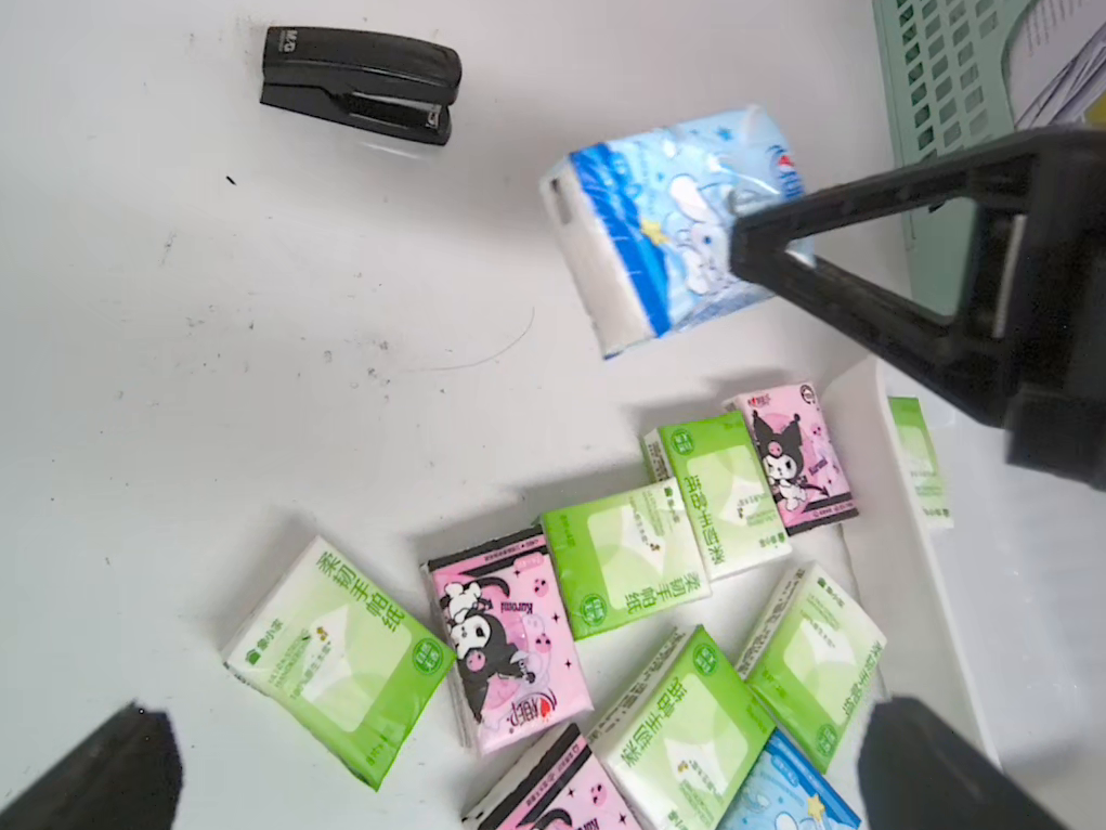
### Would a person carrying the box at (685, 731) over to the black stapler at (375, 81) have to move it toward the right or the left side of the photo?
Left

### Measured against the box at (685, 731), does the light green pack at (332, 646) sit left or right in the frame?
Left

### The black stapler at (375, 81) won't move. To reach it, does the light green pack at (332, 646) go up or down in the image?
Up

